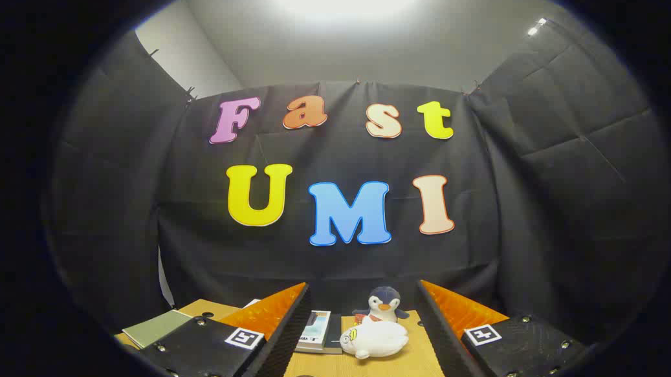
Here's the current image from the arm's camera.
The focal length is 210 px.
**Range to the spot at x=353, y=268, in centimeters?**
about 85.4 centimeters

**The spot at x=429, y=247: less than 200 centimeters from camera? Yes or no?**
yes

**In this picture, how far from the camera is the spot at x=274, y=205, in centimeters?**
about 94.4 centimeters

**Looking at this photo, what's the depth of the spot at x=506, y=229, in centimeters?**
about 72.0 centimeters

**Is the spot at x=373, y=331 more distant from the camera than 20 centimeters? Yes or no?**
yes

